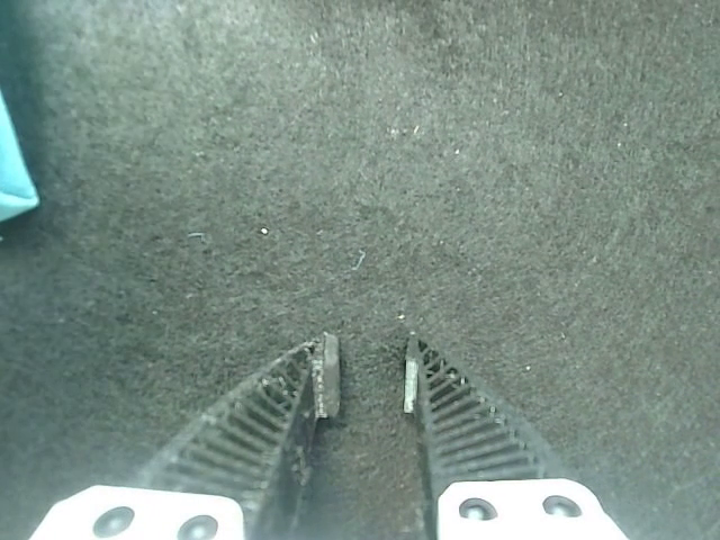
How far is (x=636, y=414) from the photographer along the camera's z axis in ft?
0.46

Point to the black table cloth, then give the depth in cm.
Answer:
(506,169), 12.4 cm

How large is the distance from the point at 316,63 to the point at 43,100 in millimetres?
63

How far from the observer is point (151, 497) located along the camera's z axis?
0.09 m

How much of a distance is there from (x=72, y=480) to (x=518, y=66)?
148 millimetres

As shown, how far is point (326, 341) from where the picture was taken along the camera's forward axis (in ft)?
0.42

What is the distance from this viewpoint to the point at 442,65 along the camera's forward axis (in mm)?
121

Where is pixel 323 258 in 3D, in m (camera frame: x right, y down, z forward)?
(-0.013, -0.003, 0.131)

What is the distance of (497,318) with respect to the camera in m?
0.14

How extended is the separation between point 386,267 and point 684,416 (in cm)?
9.4

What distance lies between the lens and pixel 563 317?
0.14 m

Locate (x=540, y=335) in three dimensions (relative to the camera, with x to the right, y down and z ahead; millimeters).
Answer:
(45, 18, 138)

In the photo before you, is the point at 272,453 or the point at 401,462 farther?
the point at 401,462

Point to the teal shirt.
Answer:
(14, 169)

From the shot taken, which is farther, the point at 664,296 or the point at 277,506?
the point at 664,296

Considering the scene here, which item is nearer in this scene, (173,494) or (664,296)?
(173,494)

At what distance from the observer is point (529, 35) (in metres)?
0.12

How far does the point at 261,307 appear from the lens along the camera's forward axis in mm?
129

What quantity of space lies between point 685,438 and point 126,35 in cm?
17.6
